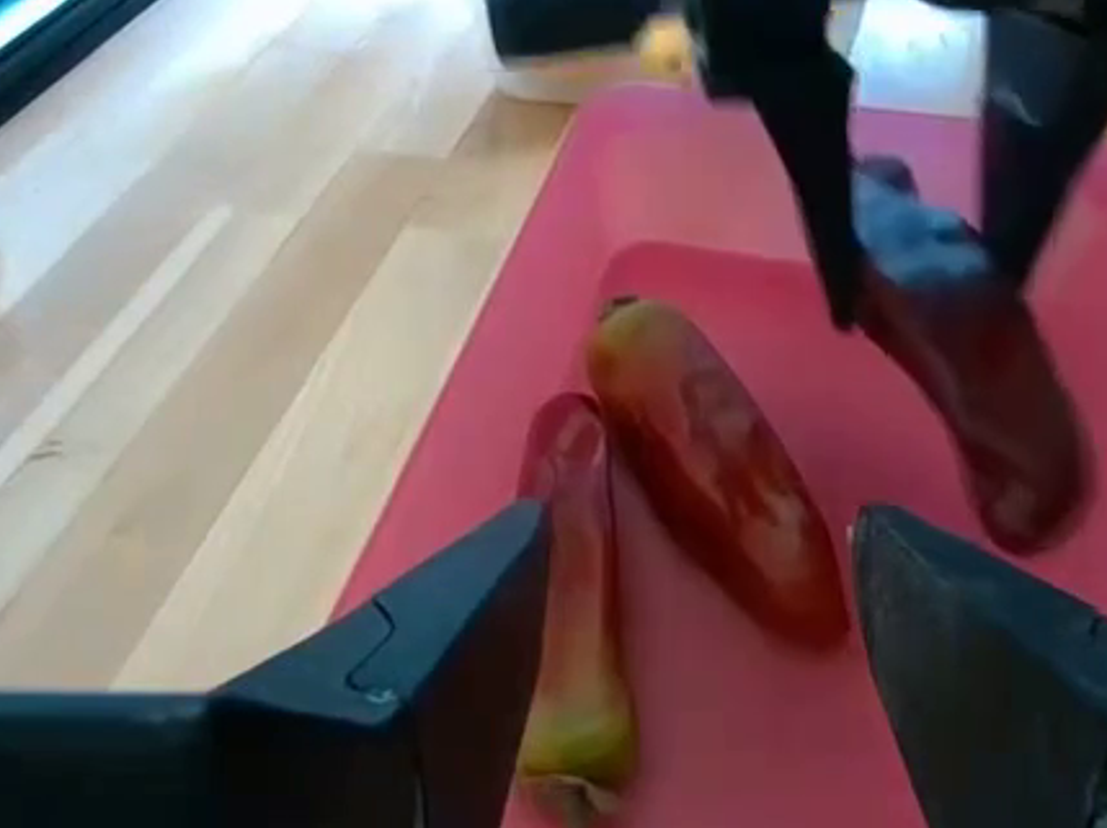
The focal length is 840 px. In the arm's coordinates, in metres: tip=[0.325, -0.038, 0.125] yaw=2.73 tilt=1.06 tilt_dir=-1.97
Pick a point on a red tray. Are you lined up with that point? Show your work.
Red tray: pixel (659, 223)
Where the gripper would land if it went straight down: (653, 825)
Offset right in the image ~ 0.009 m
Offset up in the image ~ 0.222 m
Image right, in the arm's axes = (cos(yaw), sin(yaw)) = (cos(2.73), sin(2.73)) = (-0.916, 0.400)
Image up, in the arm's axes = (-sin(yaw), cos(yaw)) = (-0.400, -0.916)
Move = offset right * image right + offset up * image up = 0.009 * (-0.916, 0.400) + 0.222 * (-0.400, -0.916) = (-0.097, -0.200) m
Goal = tip + move = (0.325, -0.038) + (-0.097, -0.200) = (0.228, -0.238) m
Length of the move = sqrt((-0.097)**2 + (-0.200)**2) = 0.222 m
Lined up (within 0.02 m)? 0.222 >= 0.02, so no
